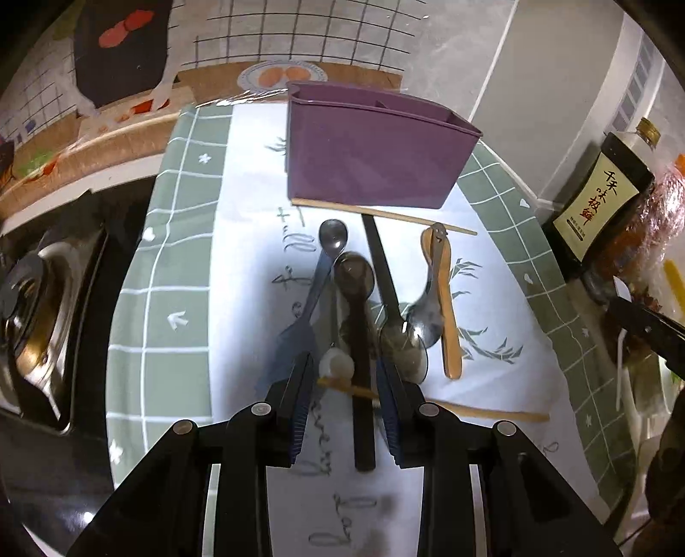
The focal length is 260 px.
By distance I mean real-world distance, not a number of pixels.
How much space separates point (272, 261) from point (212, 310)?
0.200 ft

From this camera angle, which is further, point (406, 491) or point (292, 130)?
point (292, 130)

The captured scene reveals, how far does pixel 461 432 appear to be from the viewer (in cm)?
6.1

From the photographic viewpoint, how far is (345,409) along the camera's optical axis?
0.149 metres

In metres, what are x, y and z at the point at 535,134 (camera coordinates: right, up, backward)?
(0.262, 0.212, -0.238)

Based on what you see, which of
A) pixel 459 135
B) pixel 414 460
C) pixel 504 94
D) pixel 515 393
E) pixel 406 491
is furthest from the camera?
pixel 504 94

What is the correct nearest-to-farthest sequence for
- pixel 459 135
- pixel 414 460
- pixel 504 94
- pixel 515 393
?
1. pixel 414 460
2. pixel 515 393
3. pixel 459 135
4. pixel 504 94

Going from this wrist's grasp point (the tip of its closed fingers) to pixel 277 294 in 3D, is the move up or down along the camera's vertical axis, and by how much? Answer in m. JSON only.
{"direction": "up", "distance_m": 0.031}

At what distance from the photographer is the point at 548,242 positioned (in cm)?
27.9

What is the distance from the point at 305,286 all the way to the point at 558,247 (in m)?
0.329

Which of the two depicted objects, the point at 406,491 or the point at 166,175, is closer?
the point at 406,491

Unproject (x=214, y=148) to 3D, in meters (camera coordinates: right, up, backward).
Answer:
(-0.149, 0.163, -0.245)

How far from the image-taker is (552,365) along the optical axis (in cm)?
18.9

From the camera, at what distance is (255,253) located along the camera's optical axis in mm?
201

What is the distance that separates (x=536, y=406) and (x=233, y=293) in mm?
266

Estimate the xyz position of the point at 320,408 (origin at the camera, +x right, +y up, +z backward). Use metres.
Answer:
(-0.014, -0.072, -0.147)

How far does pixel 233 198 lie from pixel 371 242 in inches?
5.50

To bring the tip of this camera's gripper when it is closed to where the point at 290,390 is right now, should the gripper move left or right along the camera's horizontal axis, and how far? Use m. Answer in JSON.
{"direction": "left", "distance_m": 0.017}

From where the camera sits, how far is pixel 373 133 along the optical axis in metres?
0.185

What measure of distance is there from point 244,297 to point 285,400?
119 mm

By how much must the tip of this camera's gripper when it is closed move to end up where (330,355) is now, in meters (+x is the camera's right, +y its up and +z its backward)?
(-0.008, -0.008, -0.037)

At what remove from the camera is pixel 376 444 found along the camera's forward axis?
13.9 centimetres

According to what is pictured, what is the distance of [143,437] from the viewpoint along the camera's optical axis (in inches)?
4.18

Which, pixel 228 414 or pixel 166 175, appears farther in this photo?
pixel 166 175

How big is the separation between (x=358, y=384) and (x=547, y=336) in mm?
208

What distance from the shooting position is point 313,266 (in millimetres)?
206

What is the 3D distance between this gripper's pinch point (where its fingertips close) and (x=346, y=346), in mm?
43
